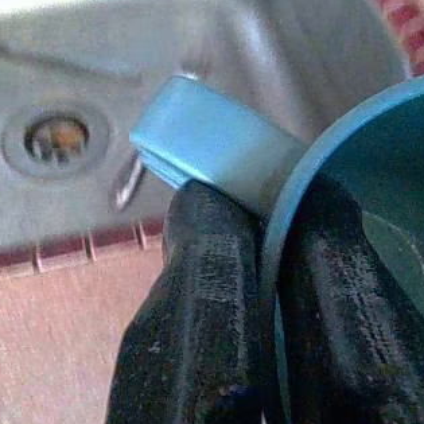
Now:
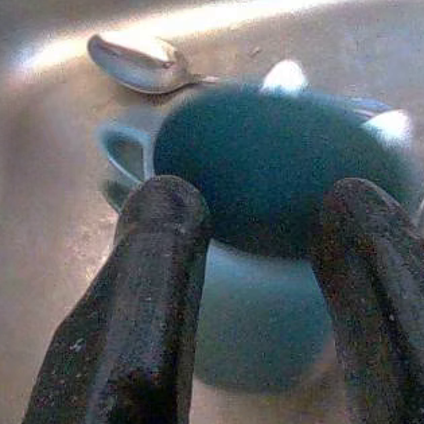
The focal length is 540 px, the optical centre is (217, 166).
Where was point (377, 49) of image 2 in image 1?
[132, 30]
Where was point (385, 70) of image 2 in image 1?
[136, 44]
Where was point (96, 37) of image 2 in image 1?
out of view
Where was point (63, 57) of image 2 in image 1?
out of view
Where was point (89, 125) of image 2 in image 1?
out of view
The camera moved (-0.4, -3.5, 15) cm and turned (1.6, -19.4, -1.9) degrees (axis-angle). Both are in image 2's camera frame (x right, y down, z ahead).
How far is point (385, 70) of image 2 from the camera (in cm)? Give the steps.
Same point in image 1: (136, 44)
Lens distortion: small
Corrected for the turn = (136, 44) rotated by (-1.6, 19.4, 1.9) degrees = (324, 59)
Parallax in x = 324 - 385 = -61 px
Pixels from centre = 324 - 217 = 107 px
Depth = (focal length * move right - pixels from centre * move ahead) / parallax = (540 * (-0.4) - 107 * 15) / (-61) = (-216 - 1605) / (-61) = -1821 / (-61) = 29.9 cm
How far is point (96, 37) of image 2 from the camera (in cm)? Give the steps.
Same point in image 1: out of view, so can't triangulate
Estimated depth ≈ 33.1 cm
